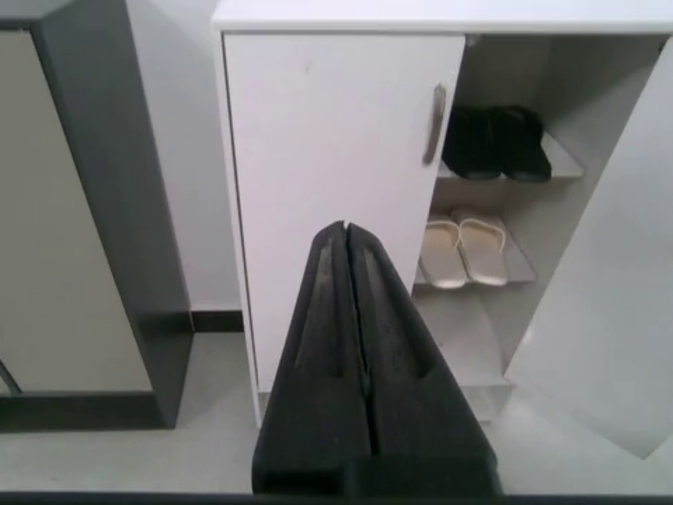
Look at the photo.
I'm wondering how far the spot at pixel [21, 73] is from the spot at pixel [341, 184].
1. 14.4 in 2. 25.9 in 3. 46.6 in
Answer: 1
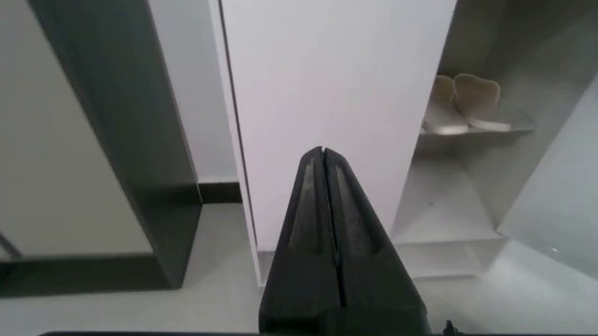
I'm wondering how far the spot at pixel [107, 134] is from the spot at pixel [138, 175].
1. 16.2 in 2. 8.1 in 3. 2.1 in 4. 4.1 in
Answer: 4
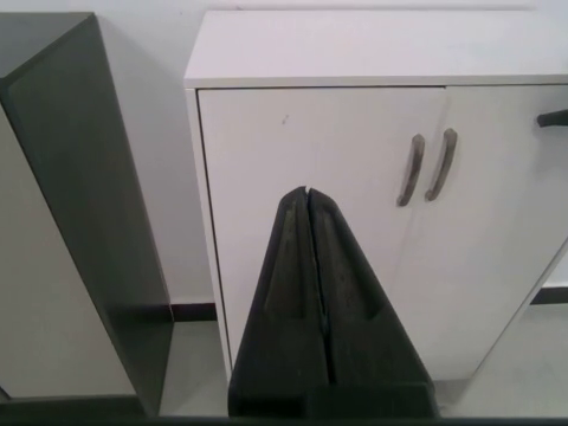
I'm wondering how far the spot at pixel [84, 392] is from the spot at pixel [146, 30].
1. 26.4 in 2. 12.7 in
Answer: 1
